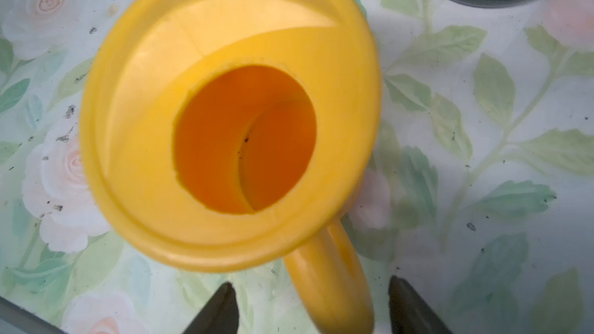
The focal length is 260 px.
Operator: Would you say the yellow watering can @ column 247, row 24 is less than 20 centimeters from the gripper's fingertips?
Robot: yes
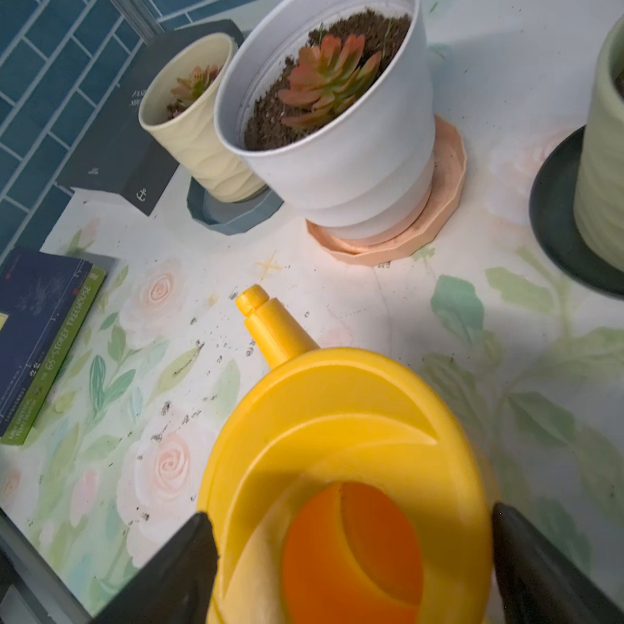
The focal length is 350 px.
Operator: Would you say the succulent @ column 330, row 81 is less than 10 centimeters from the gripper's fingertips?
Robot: no
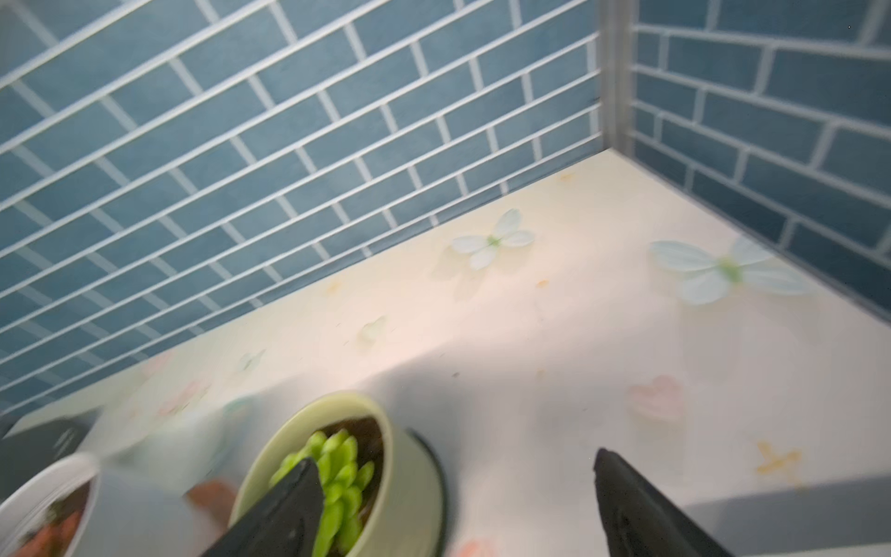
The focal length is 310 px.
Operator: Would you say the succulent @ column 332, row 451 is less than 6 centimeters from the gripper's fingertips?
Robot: no
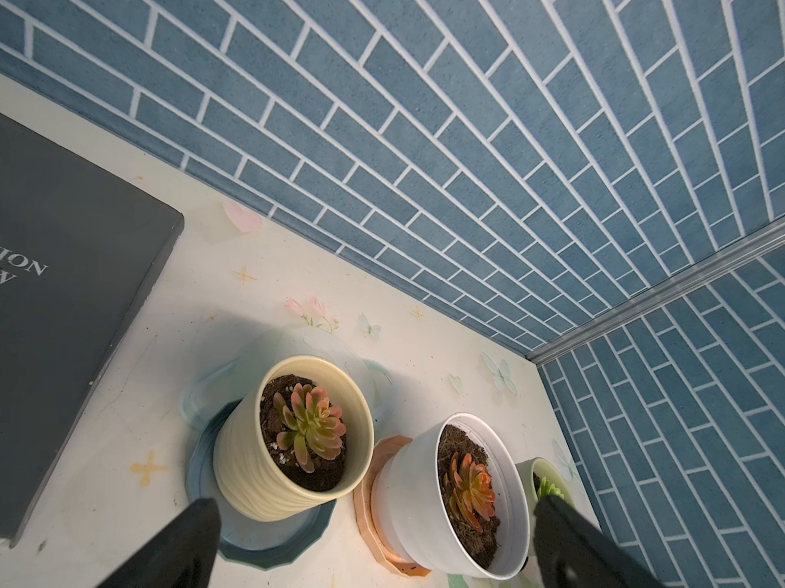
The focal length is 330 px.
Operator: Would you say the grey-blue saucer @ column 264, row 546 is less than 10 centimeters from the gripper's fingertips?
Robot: no
